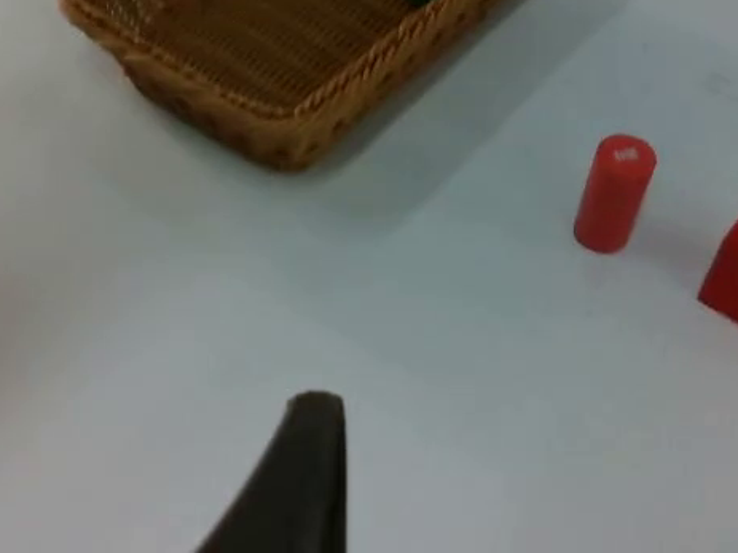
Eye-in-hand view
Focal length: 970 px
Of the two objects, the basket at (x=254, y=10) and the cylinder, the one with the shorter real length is the cylinder.
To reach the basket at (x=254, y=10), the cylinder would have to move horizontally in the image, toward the left.
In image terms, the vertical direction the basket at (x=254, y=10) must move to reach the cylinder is down.
